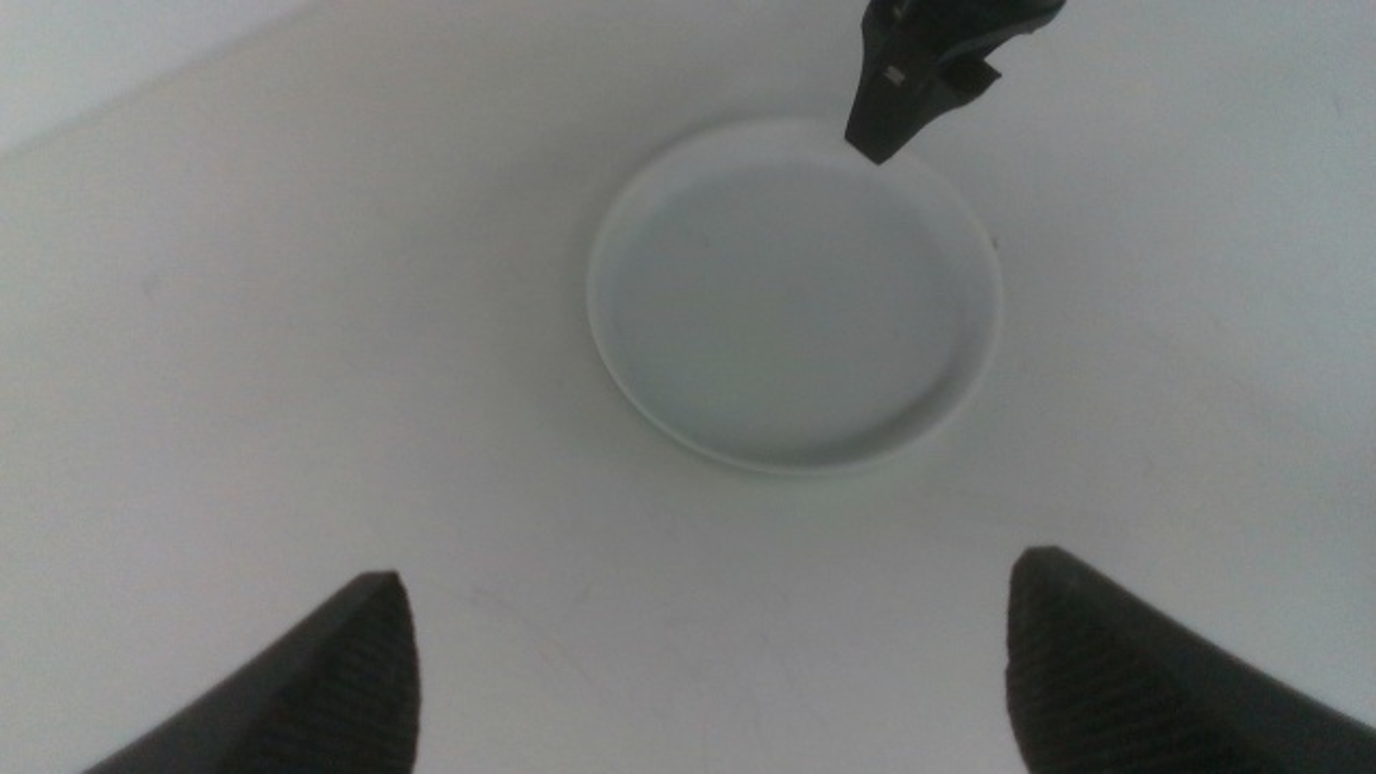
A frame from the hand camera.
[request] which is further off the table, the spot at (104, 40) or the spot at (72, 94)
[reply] The spot at (104, 40)
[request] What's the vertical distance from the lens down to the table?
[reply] Roughly 405 mm
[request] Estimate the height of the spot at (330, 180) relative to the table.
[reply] Roughly 0 mm
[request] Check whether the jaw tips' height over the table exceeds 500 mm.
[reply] No
